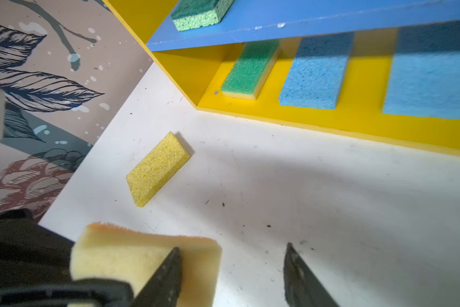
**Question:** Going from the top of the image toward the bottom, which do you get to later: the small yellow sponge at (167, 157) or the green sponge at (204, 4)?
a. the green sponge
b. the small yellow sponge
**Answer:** b. the small yellow sponge

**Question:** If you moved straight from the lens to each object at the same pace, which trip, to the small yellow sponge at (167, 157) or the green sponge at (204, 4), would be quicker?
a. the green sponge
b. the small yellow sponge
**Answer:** a. the green sponge

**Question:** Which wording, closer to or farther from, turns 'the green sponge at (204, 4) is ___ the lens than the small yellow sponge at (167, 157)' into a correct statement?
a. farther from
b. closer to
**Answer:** b. closer to

